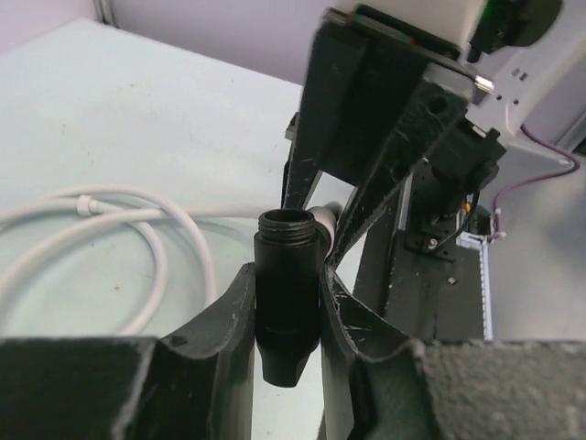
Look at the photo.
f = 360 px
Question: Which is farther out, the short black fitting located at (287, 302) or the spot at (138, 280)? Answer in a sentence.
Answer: Measured from the camera, the farther of the short black fitting located at (287, 302) and the spot at (138, 280) is the spot at (138, 280).

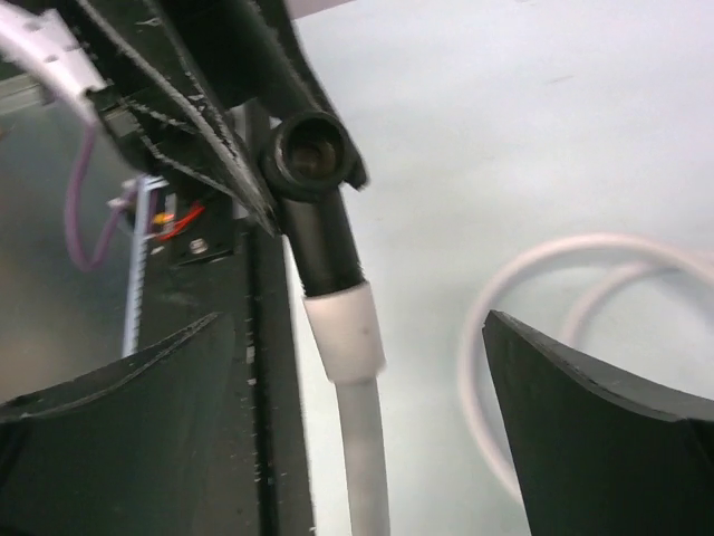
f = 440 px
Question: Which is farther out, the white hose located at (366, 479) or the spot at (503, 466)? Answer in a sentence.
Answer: Measured from the camera, the farther of the white hose located at (366, 479) and the spot at (503, 466) is the spot at (503, 466).

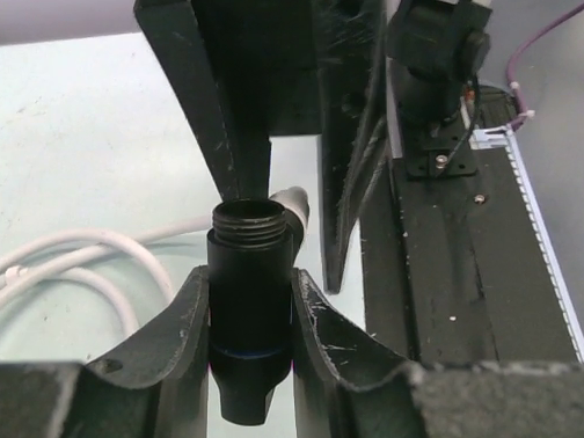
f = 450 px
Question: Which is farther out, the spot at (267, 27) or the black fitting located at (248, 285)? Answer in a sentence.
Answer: Measured from the camera, the farther of the spot at (267, 27) and the black fitting located at (248, 285) is the spot at (267, 27).

